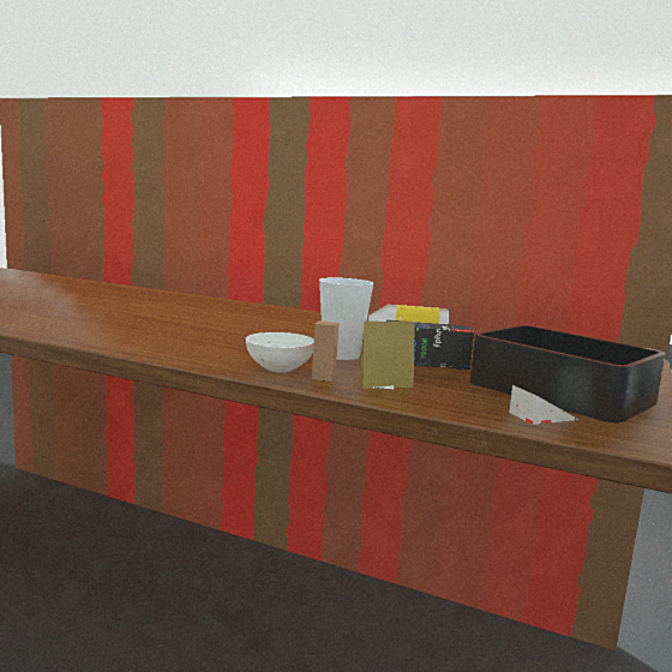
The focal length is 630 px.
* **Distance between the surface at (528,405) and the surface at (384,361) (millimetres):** 189
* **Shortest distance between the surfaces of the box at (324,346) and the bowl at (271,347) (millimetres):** 8
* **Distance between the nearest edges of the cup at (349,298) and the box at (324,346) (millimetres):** 94
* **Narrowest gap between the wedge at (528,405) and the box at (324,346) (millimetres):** 227
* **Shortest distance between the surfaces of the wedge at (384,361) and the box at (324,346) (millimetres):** 36
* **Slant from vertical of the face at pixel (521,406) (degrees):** 0
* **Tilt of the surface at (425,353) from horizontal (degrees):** 90
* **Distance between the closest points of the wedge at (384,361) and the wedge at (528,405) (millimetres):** 132
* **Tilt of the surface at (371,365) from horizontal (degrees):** 79
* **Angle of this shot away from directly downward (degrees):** 78
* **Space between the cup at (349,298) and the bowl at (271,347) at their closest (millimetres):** 55
